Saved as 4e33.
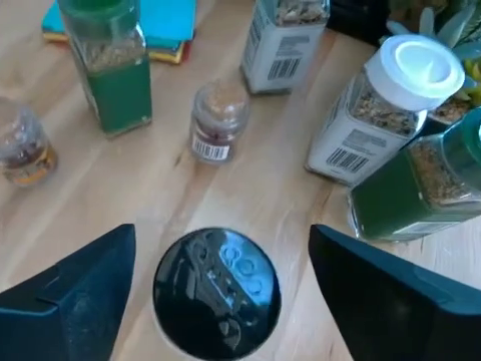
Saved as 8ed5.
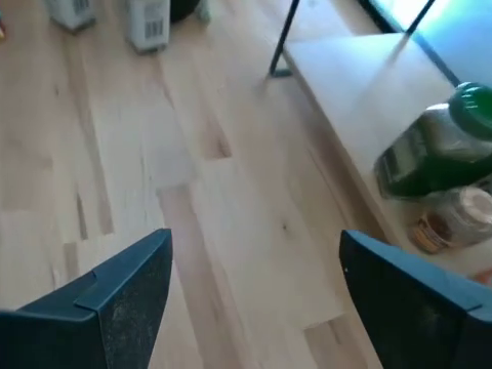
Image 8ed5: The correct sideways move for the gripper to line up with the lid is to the right.
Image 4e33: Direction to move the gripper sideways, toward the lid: right.
